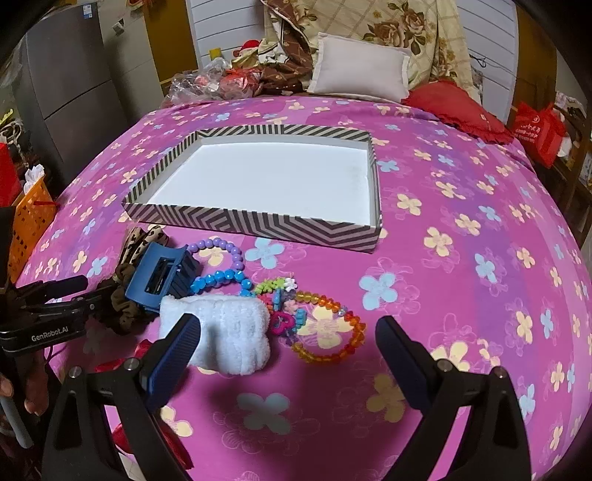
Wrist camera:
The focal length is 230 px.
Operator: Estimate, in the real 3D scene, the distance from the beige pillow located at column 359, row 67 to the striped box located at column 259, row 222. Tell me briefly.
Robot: ~888 millimetres
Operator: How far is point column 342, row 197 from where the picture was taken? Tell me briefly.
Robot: That's 266 millimetres.
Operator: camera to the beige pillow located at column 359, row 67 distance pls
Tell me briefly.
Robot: Roughly 639 millimetres.
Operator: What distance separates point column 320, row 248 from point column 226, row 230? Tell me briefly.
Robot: roughly 104 millimetres
